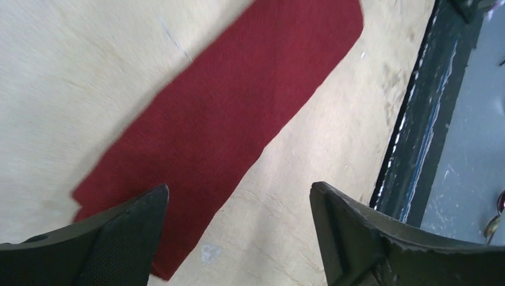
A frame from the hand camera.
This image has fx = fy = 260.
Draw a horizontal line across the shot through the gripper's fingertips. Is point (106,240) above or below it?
below

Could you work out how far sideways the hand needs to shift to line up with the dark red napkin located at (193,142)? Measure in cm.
3.2 cm left

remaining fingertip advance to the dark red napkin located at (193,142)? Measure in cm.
3.0 cm

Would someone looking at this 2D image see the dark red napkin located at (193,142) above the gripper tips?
yes

